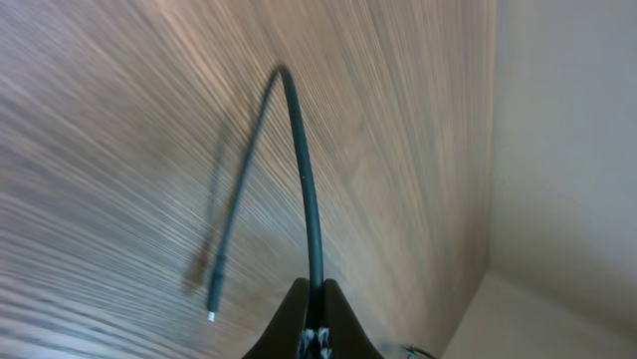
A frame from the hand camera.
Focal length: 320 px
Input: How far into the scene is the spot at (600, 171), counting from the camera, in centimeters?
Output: 51.4 cm
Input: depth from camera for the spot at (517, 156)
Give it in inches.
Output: 23.5 in
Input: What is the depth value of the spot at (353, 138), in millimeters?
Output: 279 mm
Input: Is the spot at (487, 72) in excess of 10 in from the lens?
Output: yes
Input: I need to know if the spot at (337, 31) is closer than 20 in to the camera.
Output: yes
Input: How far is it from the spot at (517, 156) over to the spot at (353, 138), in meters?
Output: 0.464 m
